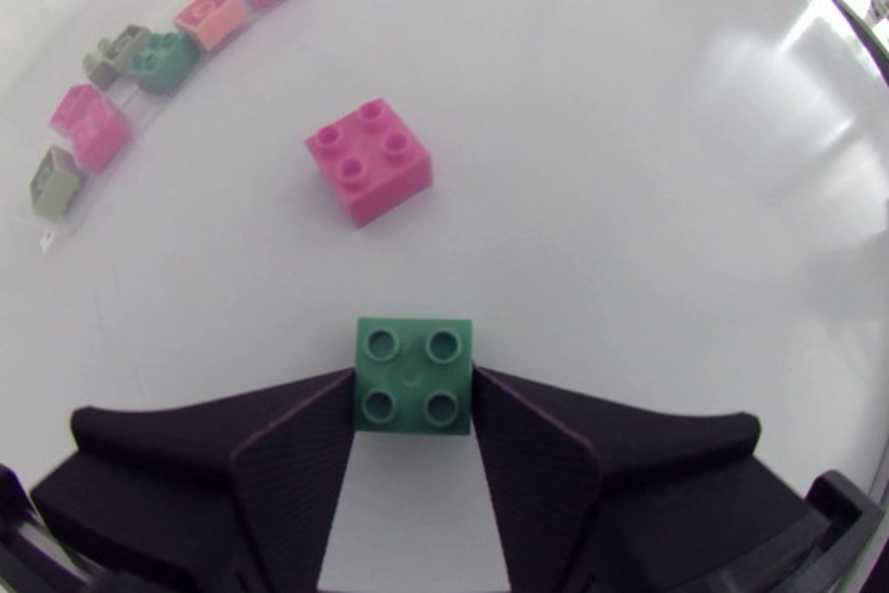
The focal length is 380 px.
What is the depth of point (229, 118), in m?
0.152
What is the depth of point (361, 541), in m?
0.104
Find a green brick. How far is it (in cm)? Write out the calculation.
Position in the image: (416, 357)
Endpoints: (412, 433), (414, 319)
Span in the image = sqrt((414 - 412)^2 + (433 - 319)^2) = 114 px
Actual span: about 3.0 cm
Distance from the camera = focal length * actual span / span in the image = 380 * 3.0 / 114 = 10.0 cm
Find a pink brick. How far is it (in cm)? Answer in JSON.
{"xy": [372, 159], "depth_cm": 11.7}
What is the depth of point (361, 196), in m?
0.114
